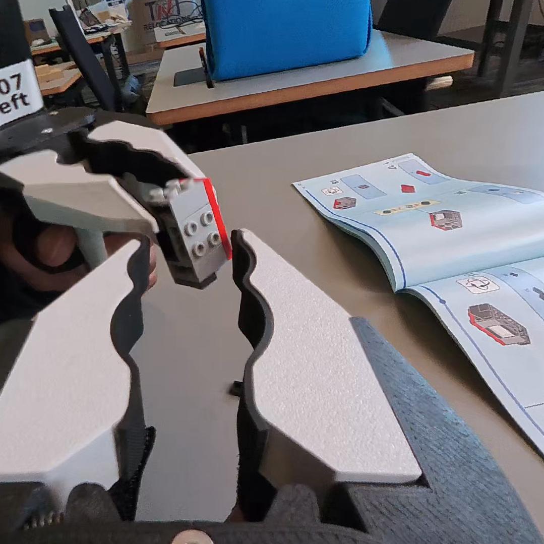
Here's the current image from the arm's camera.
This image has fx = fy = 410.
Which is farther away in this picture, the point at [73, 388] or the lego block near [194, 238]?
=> lego block near [194, 238]
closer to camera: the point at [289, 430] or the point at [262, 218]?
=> point at [289, 430]
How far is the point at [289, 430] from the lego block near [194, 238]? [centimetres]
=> 8.3
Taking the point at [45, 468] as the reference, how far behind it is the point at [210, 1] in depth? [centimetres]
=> 93.0
